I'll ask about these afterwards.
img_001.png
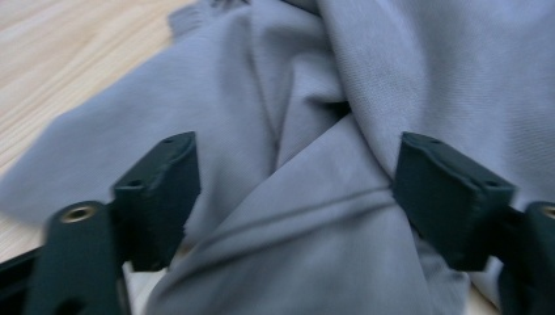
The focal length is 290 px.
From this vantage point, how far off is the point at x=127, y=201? 2.7 inches
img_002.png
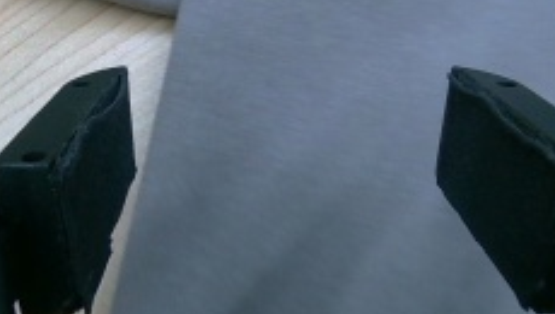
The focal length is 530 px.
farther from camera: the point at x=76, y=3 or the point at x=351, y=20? The point at x=351, y=20
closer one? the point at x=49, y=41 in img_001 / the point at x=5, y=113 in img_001 The point at x=5, y=113 in img_001
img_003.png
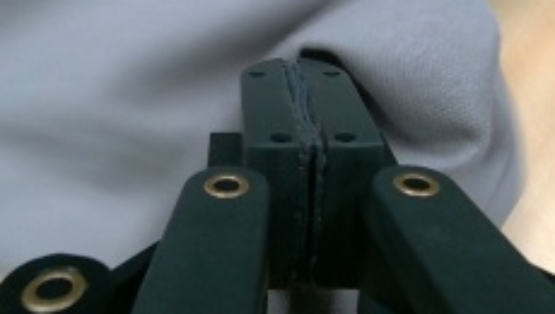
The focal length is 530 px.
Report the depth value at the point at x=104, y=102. 6.3 inches
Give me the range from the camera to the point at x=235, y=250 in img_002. 6.0 inches
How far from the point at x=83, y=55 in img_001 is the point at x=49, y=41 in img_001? 1.2 inches
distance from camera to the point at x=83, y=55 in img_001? 7.7 inches
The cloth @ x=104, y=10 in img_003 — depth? 6.7 inches
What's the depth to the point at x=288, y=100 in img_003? 4.0 inches
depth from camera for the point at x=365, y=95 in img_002 6.8 inches
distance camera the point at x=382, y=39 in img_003 5.2 inches
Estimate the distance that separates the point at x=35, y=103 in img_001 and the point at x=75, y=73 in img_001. 1.2 inches
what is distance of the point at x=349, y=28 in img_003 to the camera 5.4 inches
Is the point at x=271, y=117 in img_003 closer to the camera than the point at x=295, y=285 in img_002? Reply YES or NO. YES
